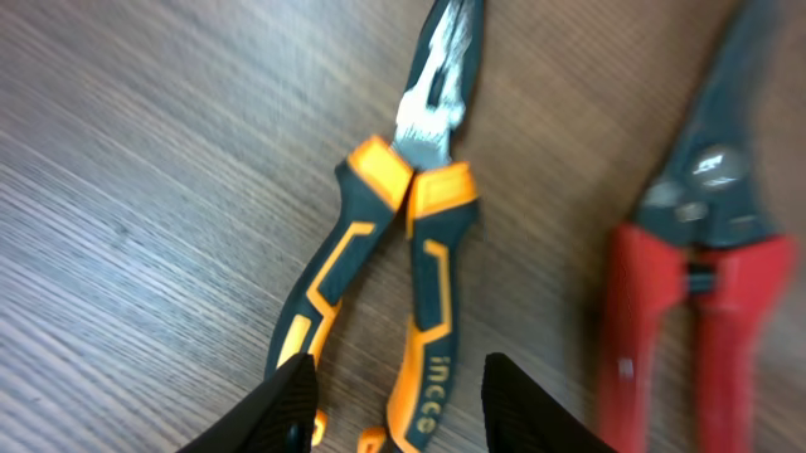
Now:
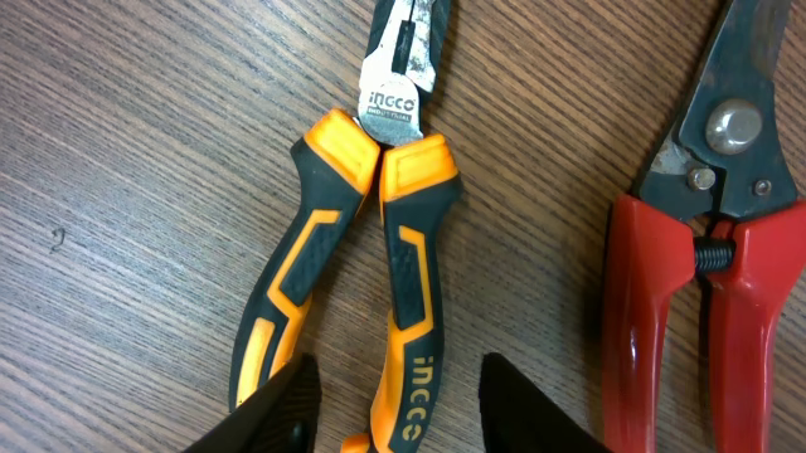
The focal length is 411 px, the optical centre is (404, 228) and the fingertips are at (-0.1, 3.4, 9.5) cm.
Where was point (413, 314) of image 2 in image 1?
[433, 318]
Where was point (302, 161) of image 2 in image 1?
[345, 180]
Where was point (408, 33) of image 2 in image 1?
[441, 76]
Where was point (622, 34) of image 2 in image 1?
[623, 85]
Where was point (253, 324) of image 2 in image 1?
[292, 319]
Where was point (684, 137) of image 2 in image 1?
[678, 174]
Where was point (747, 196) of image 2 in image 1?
[732, 229]
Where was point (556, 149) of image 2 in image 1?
[566, 178]
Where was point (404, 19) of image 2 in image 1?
[439, 65]
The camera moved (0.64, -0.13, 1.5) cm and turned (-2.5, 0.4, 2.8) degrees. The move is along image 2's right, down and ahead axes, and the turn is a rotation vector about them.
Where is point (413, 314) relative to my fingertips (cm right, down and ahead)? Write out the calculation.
Same point in image 1: (433, 318)
Lens distortion: small
Corrected for the turn = (433, 318) rotated by (2.5, -0.4, -2.8) degrees = (434, 298)
Parallax in x = 434 - 413 = 21 px
Pixels from centre = 434 - 404 = 30 px
Depth = (focal length * move right - pixels from centre * move ahead) / parallax = (411 * 0.64 - 30 * 1.5) / 21 = (263.04 - 45) / 21 = 218.04 / 21 = 10.4 cm
Right of the camera = (x - centre x) * depth / focal length = (413 - 404) * 10.4 / 411 = 0.2 cm
Down from the camera = (y - centre y) * depth / focal length = (314 - 228) * 10.4 / 411 = 2.2 cm
Offset = (right, down, depth) - fingertips = (0.2, 2.2, 10.4) - (-0.1, 3.4, 9.5) = (0.3, -1.2, 0.9) cm
Would closing now pinch that exact spot? maybe
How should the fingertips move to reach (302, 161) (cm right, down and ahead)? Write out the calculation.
Same point in image 1: (345, 180)
Lens distortion: small
Corrected for the turn = (345, 180) rotated by (2.5, -0.4, -2.8) degrees = (339, 165)
Parallax in x = 339 - 302 = 37 px
Pixels from centre = 339 - 404 = -65 px
Depth = (focal length * move right - pixels from centre * move ahead) / parallax = (411 * 0.64 - (-65) * 1.5) / 37 = (263.04 - (-97.5)) / 37 = 360.54 / 37 = 9.7 cm
Right of the camera = (x - centre x) * depth / focal length = (302 - 404) * 9.7 / 411 = -2.4 cm
Down from the camera = (y - centre y) * depth / focal length = (161 - 228) * 9.7 / 411 = -1.6 cm
Offset = (right, down, depth) - fingertips = (-2.4, -1.6, 9.7) - (-0.1, 3.4, 9.5) = (-2.3, -5.0, 0.2) cm
Would closing now pinch that exact spot? no
